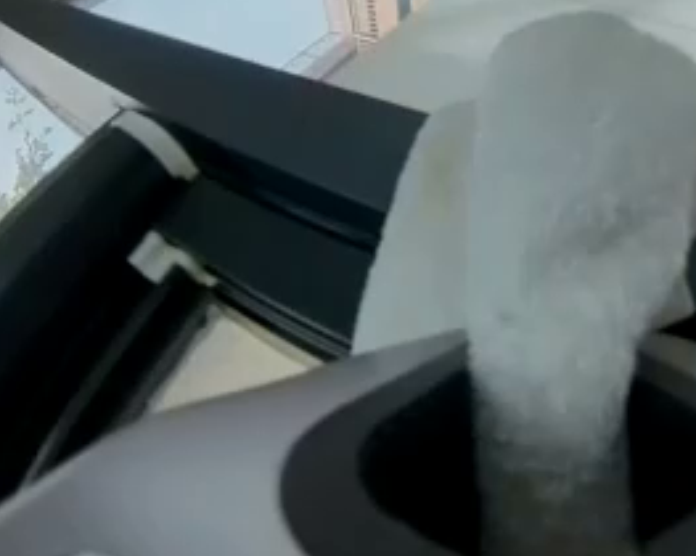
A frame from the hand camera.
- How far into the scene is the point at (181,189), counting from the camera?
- 8.5 inches.
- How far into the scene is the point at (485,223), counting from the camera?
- 3.5 inches.
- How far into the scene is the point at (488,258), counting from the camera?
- 3.4 inches.
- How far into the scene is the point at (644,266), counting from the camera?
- 2.9 inches.
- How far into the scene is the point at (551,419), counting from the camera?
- 3.2 inches.
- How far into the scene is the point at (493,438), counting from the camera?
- 3.6 inches.
